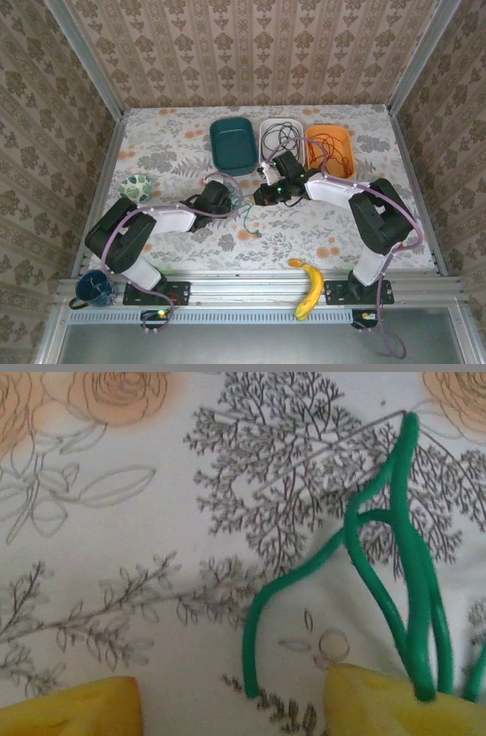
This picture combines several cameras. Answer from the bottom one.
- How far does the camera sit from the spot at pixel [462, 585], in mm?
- 106 mm
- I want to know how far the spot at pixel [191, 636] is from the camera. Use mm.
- 97 mm
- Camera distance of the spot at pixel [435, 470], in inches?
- 4.4 in
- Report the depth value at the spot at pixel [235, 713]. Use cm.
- 9.5 cm
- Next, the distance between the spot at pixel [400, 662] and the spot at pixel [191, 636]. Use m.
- 0.052 m
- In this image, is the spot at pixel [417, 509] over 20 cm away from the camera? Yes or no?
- no
